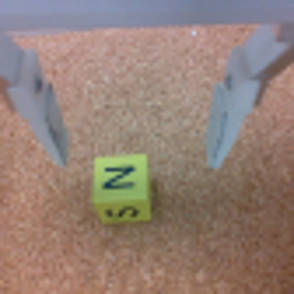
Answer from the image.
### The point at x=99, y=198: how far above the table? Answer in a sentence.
Its height is 3.3 cm.

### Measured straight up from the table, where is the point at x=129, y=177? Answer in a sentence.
It's 3.5 cm up.

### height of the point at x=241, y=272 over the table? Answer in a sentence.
It's 0.0 cm up.

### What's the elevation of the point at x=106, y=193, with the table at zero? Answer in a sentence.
Its height is 3.3 cm.

